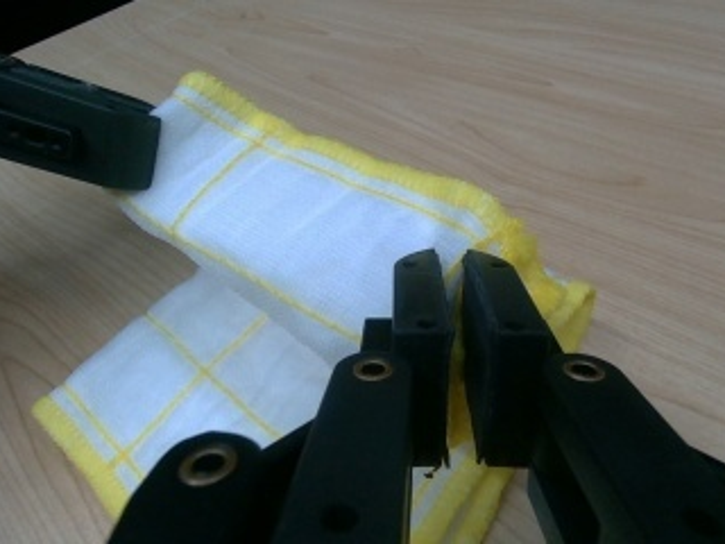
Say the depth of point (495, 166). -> 23.5 cm
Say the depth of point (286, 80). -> 32.9 cm
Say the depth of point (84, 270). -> 23.4 cm
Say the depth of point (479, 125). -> 26.0 cm
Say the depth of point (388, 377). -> 6.8 cm
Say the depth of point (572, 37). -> 31.0 cm
